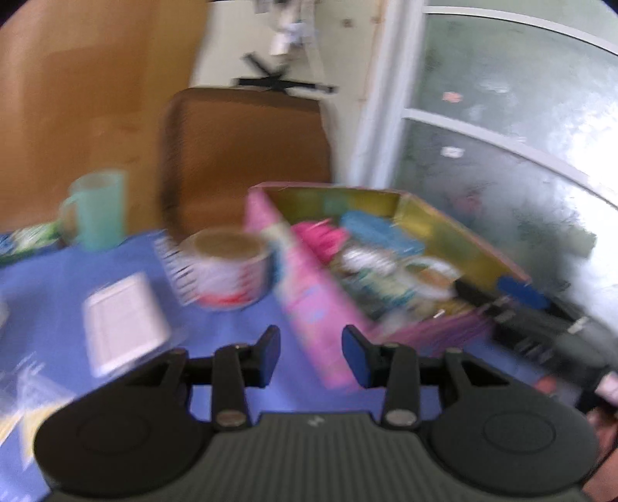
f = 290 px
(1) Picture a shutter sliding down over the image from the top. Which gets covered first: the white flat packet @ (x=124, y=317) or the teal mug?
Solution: The teal mug.
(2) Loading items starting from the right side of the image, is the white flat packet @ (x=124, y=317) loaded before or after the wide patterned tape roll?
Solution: After.
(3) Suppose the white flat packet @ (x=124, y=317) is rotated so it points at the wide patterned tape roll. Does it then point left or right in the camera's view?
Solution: Right.
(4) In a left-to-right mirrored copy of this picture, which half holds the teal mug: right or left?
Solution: Right.
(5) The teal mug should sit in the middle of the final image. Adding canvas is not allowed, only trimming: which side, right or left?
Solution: Right.
